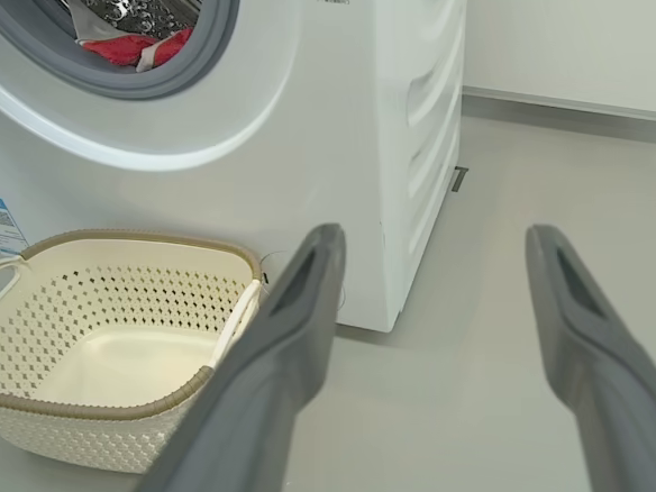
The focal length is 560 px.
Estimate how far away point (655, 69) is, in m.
0.979
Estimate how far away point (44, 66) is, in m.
0.582
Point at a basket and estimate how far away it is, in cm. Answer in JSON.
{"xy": [81, 361], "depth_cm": 66.0}
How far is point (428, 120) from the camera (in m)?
0.693
